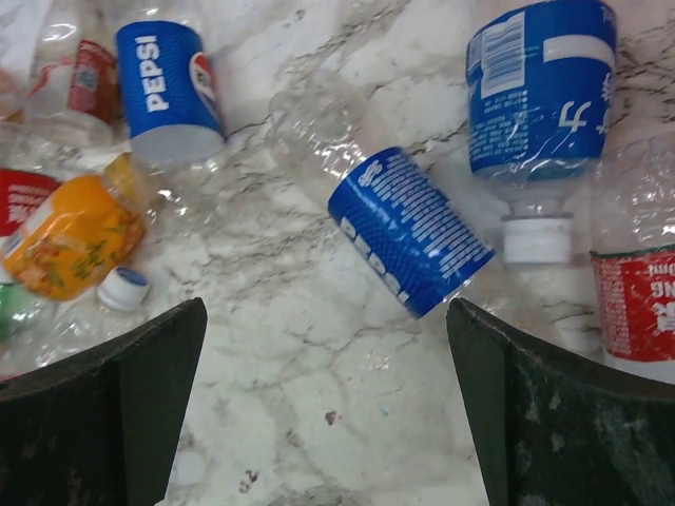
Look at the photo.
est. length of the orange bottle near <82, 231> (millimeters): 108
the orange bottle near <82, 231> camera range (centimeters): 28
